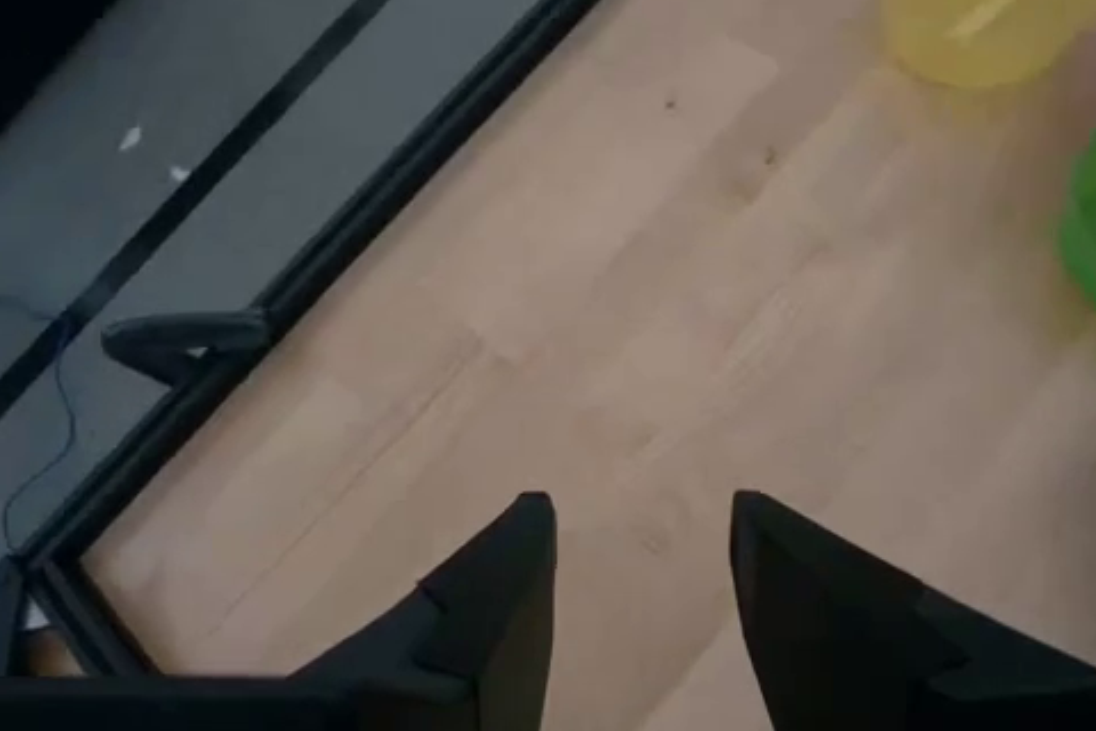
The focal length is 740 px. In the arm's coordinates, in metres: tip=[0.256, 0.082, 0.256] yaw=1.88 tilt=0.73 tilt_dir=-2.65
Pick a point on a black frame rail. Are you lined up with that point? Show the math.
Black frame rail: at (199, 350)
Going straight down, the gripper lands at: (696, 634)
Gap right in the image ≈ -0.281 m
Gap up in the image ≈ 0.162 m
Image right, in the arm's axes = (cos(yaw), sin(yaw)) = (cos(1.88), sin(1.88)) = (-0.304, 0.953)
Image up, in the arm's axes = (-sin(yaw), cos(yaw)) = (-0.953, -0.304)
Move = gap right × image right + gap up × image up = -0.281 × (-0.304, 0.953) + 0.162 × (-0.953, -0.304) = (-0.069, -0.317) m
New position = tip + move = (0.256, 0.082) + (-0.069, -0.317) = (0.187, -0.235) m
Distance to move = √((-0.069)² + (-0.317)²) = 0.324 m
Lined up (within 0.02 m)? 0.324 ≥ 0.02, so no
